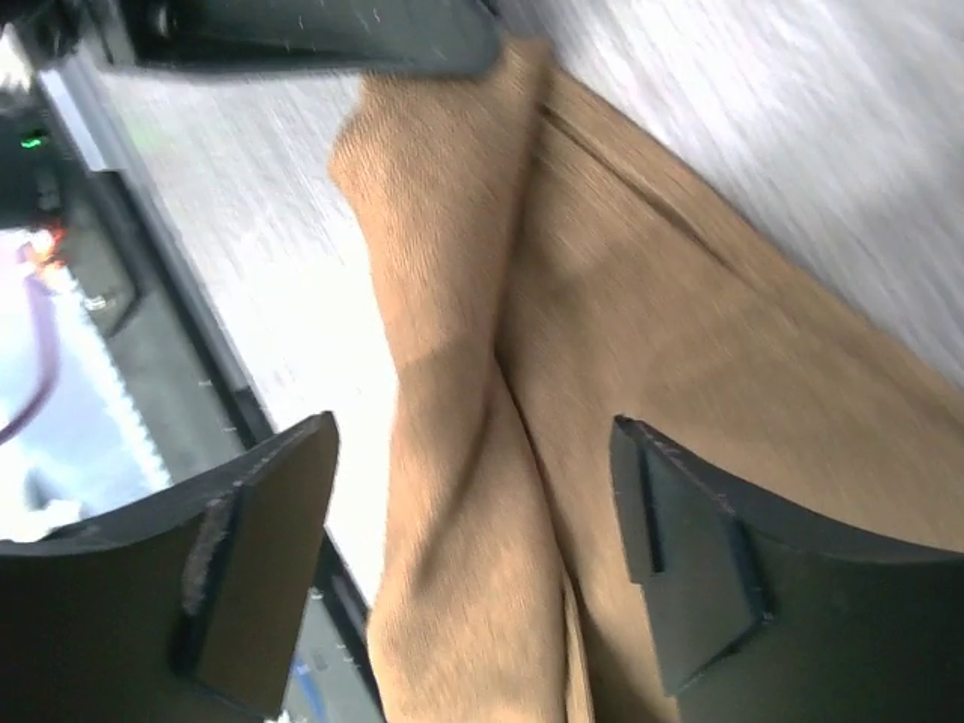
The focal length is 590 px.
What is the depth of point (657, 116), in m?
0.140
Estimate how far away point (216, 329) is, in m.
0.304
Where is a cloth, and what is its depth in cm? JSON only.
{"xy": [567, 282], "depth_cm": 16.8}
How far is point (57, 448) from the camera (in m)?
0.508
